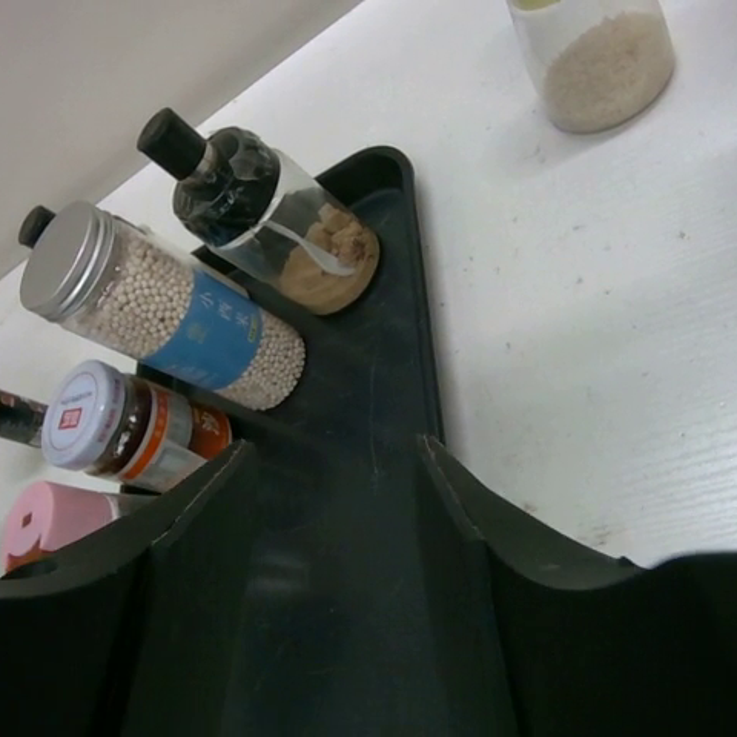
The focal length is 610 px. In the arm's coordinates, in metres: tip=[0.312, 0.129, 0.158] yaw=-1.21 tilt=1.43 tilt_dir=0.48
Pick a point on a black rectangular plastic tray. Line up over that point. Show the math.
Black rectangular plastic tray: at (337, 648)
Where the gripper would land: (552, 551)
Error right in the picture ≈ -0.112 m
Error up in the picture ≈ -0.030 m
Picture right, in the arm's axes = (cos(yaw), sin(yaw)) = (cos(-1.21), sin(-1.21)) = (0.353, -0.936)
Picture up, in the arm's axes = (-sin(yaw), cos(yaw)) = (0.936, 0.353)
Move = error right · picture right + error up · picture up = -0.112 · (0.353, -0.936) + (-0.030) · (0.936, 0.353) = (-0.068, 0.094) m
New position = tip + move = (0.312, 0.129) + (-0.068, 0.094) = (0.244, 0.223) m
Length of the move = √((-0.068)² + 0.094²) = 0.116 m
Lined up before moving (within 0.02 m)? 0.116 ≥ 0.02, so no
